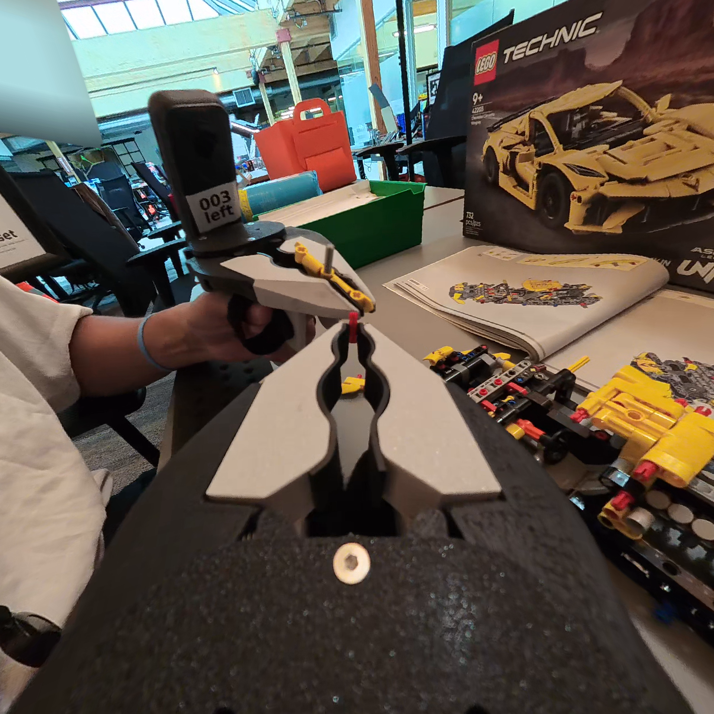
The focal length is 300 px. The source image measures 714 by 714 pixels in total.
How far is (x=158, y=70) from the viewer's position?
4855 millimetres

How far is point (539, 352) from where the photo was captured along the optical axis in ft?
0.861

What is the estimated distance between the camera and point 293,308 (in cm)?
16.8

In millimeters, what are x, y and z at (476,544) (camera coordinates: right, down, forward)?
(22, 35, 55)

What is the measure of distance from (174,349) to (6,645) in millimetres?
219

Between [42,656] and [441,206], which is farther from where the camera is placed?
[441,206]

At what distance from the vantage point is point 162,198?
2.623 meters

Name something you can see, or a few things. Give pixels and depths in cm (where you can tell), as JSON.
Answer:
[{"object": "small red pin", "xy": [352, 328]}, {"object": "booklet", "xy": [521, 293], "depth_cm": 35.4}, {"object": "green bin", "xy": [370, 220], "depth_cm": 50.6}, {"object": "half-built car", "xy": [560, 417], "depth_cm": 18.5}]

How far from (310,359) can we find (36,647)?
232 millimetres

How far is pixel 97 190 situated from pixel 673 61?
5375 millimetres

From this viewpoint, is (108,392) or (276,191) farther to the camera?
(276,191)

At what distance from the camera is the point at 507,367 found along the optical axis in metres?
0.245

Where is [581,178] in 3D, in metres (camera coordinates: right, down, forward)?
(0.271, -0.215, 0.361)

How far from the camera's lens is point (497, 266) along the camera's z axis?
441 millimetres

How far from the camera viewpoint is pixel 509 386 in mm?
228

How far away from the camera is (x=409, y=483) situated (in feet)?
0.219

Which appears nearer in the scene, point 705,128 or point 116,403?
point 705,128

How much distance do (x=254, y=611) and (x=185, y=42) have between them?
295.85 inches
